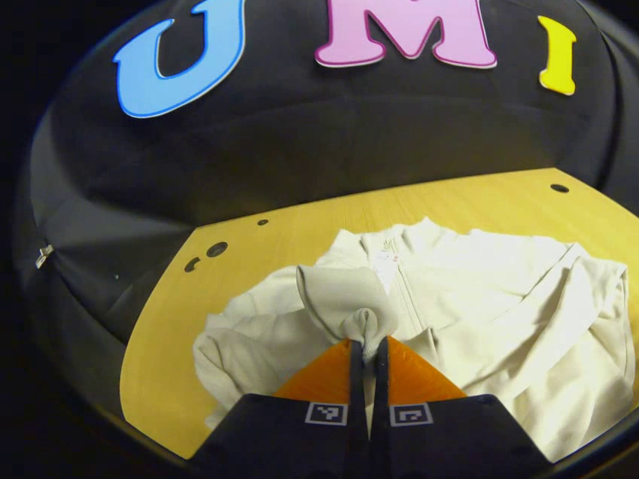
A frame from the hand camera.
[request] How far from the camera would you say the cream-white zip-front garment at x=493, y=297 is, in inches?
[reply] 8.0 in.
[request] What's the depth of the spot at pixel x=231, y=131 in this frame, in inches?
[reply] The depth is 15.6 in.
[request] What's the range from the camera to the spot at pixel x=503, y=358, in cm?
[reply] Its depth is about 14.4 cm.
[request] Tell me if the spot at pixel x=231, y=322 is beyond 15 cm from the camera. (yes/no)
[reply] Yes
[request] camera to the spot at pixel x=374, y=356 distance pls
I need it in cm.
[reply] Roughly 11.5 cm from the viewpoint.
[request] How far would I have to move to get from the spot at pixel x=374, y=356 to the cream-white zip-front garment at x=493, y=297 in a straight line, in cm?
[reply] Roughly 17.9 cm in a straight line.
